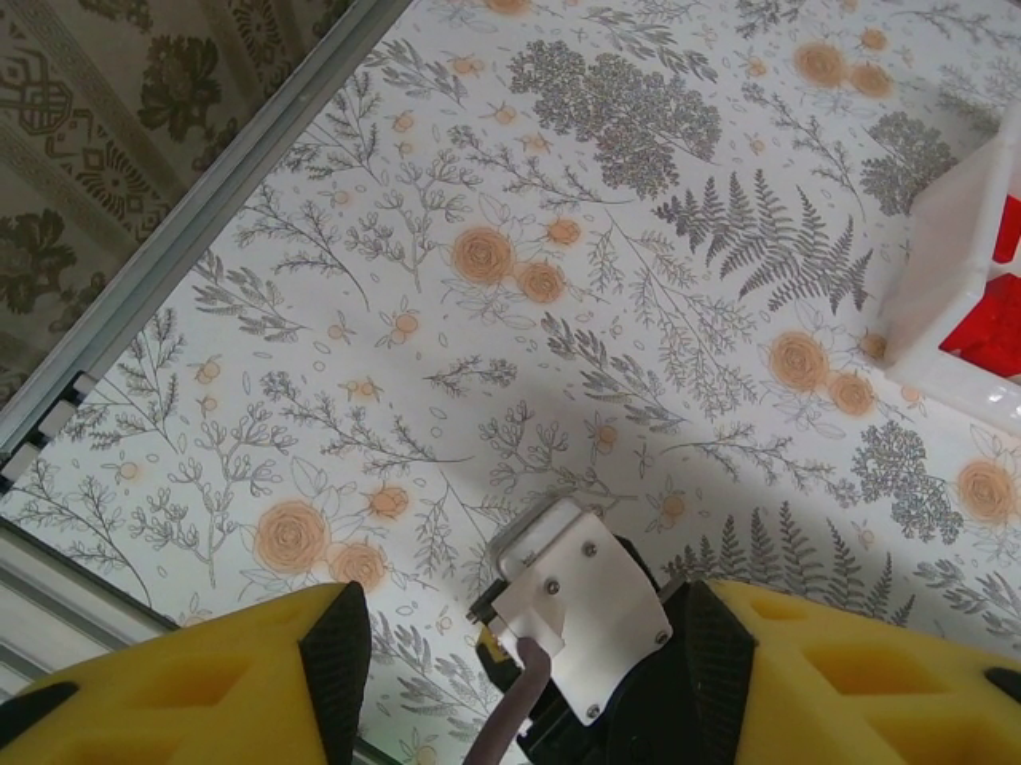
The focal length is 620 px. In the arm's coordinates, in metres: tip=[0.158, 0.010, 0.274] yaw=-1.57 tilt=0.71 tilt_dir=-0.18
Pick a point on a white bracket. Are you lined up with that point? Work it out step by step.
White bracket: pixel (575, 598)
Going straight down, the gripper lands at: (454, 560)
Gap right in the picture ≈ 0.040 m
Gap up in the picture ≈ -0.010 m
Picture right, in the arm's axes = (cos(yaw), sin(yaw)) = (cos(-1.57), sin(-1.57)) = (0.001, -1.000)
Picture up, in the arm's axes = (-sin(yaw), cos(yaw)) = (1.000, 0.001)
Move = gap right × picture right + gap up × picture up = 0.040 × (0.001, -1.000) + (-0.010) × (1.000, 0.001) = (-0.010, -0.040) m
Target = tip + move = (0.158, 0.010) + (-0.010, -0.040) = (0.148, -0.030) m
Distance to move = √((-0.010)² + (-0.040)²) = 0.041 m
Lined up (within 0.02 m)? 0.041 ≥ 0.02, so no
